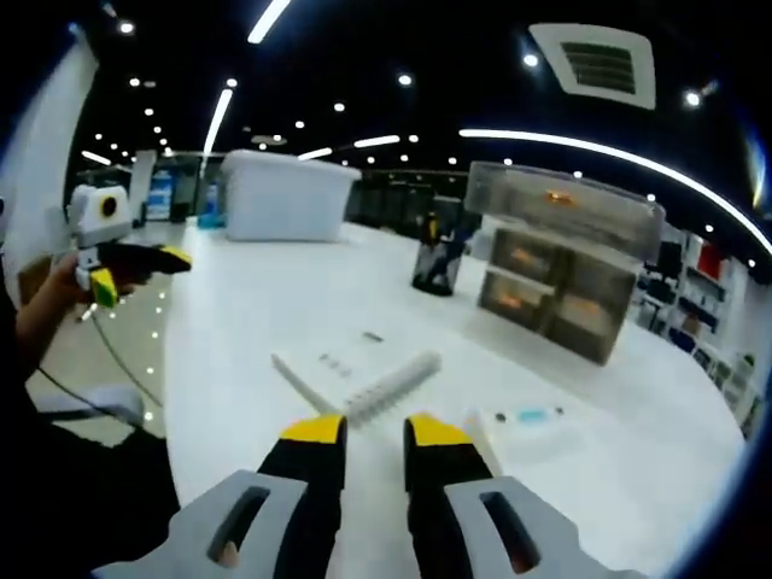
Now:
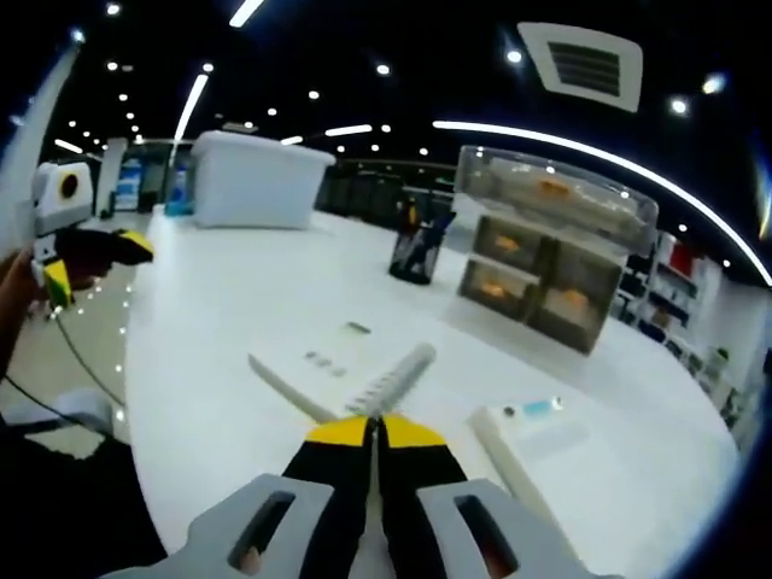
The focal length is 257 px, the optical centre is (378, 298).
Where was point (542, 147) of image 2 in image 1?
[565, 151]
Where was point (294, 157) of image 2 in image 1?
[320, 173]
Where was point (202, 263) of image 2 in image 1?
[233, 275]
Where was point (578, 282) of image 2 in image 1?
[593, 292]
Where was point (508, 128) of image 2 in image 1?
[531, 134]
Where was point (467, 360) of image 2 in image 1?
[475, 368]
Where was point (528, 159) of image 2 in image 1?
[541, 172]
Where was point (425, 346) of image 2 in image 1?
[430, 353]
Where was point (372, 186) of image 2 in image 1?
[403, 196]
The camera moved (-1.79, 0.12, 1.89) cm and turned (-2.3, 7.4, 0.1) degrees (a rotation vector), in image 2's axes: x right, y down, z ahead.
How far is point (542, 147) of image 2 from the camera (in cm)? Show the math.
Match in image 1: (565, 151)
Lens distortion: too large to triangulate
Estimated depth ~ 312.1 cm
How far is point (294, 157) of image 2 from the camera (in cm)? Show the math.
Match in image 1: (320, 173)
Lens distortion: too large to triangulate
Estimated depth ~ 58.4 cm
